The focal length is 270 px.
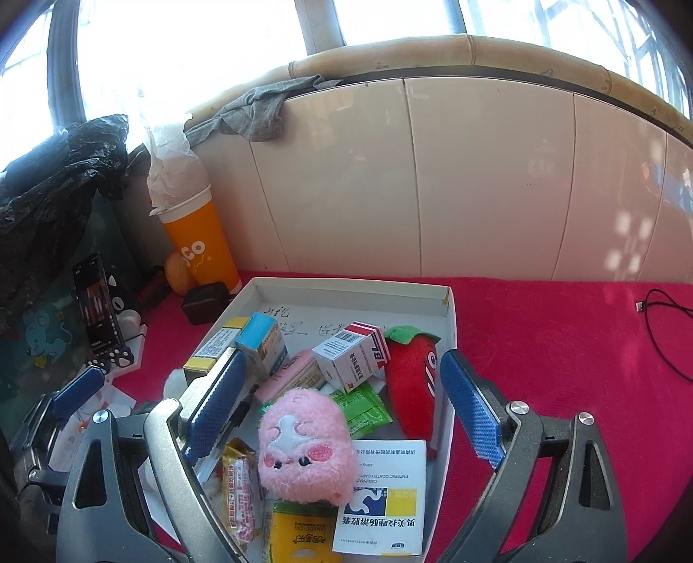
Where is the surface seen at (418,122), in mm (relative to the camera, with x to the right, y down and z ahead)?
(79, -168, 235)

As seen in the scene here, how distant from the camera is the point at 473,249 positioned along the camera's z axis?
1.003 feet

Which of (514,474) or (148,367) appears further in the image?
(148,367)

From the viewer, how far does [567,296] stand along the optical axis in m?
0.259

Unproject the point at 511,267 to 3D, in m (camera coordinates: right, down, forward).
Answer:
(0.223, -0.020, 0.303)

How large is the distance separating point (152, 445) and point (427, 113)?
316 mm

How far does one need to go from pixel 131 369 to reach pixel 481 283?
1.672 feet

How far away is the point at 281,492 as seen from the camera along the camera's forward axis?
111 mm

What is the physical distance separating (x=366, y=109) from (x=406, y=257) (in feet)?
0.623

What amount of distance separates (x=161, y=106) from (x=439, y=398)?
1.432 ft

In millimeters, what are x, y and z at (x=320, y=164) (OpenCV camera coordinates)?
(-27, -140, 294)

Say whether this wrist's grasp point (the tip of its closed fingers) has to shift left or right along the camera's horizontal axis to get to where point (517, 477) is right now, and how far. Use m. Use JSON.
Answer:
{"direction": "right", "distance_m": 0.042}

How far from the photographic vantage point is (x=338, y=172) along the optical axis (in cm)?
29.4

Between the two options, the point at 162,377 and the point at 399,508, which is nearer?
the point at 399,508

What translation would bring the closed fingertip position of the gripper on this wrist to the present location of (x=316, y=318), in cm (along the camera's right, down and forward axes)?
(-3.3, 0.7, 19.1)

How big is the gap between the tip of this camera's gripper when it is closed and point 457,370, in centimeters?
5.6

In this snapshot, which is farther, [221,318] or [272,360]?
[221,318]

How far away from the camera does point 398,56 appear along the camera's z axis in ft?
0.705

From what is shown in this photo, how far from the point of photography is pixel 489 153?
23.1cm

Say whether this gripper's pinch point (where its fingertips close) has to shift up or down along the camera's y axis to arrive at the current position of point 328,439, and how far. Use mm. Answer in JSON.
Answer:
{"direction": "down", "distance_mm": 46}

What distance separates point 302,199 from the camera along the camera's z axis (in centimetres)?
32.8

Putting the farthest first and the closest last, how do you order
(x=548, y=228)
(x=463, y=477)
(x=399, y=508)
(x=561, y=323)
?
(x=548, y=228), (x=561, y=323), (x=463, y=477), (x=399, y=508)

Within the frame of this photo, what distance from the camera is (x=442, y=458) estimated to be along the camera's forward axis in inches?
5.64

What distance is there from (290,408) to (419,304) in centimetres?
19.1

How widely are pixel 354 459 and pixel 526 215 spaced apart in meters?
0.307

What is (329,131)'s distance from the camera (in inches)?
10.42

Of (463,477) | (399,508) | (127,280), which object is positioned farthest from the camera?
(127,280)
